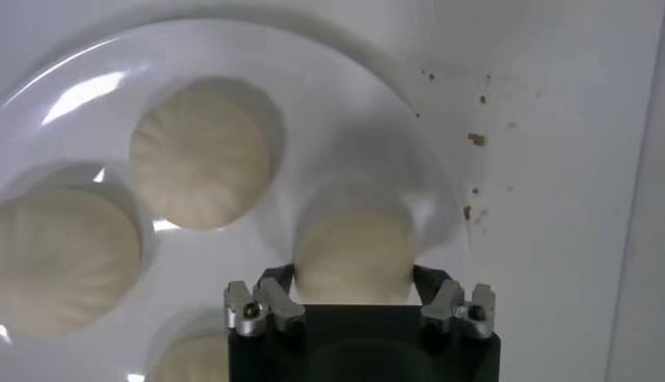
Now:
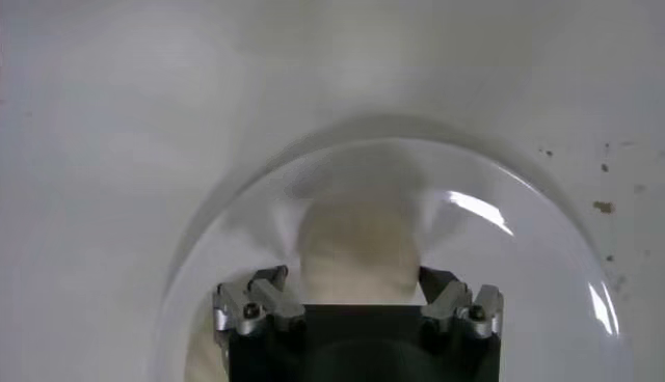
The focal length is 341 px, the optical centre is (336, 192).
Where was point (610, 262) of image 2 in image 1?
[475, 195]
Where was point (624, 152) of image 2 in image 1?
[504, 86]
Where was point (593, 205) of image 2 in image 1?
[468, 136]
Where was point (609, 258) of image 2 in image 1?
[475, 191]
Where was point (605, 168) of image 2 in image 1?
[483, 101]
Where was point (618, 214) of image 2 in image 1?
[490, 148]
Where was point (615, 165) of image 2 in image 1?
[492, 99]
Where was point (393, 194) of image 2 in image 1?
[255, 96]
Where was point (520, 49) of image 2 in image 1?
out of view
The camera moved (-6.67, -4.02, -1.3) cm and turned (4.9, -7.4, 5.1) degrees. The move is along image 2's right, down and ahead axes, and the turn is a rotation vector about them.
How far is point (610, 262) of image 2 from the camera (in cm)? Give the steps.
Match in image 1: (475, 195)
Lens distortion: small
Corrected for the turn = (475, 195) rotated by (-4.9, 7.4, -5.1) degrees = (531, 210)
Disparity in x = 531 − 610 = -79 px
Pixels from centre = 531 − 336 = 195 px
Depth = (focal length × move right − pixels from centre × move ahead) / disparity = (341 × (-6.67) − 195 × (-1.3)) / (-79) = (-2274.47 − (-253.5)) / (-79) = -2020.97 / (-79) = 25.6 cm
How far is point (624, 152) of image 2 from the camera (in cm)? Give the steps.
Match in image 1: (504, 86)
Lens distortion: small
Corrected for the turn = (504, 86) rotated by (-4.9, 7.4, -5.1) degrees = (548, 94)
Disparity in x = 548 − 624 = -76 px
Pixels from centre = 548 − 336 = 212 px
Depth = (focal length × move right − pixels from centre × move ahead) / disparity = (341 × (-6.67) − 212 × (-1.3)) / (-76) = (-2274.47 − (-275.6)) / (-76) = -1998.87 / (-76) = 26.3 cm
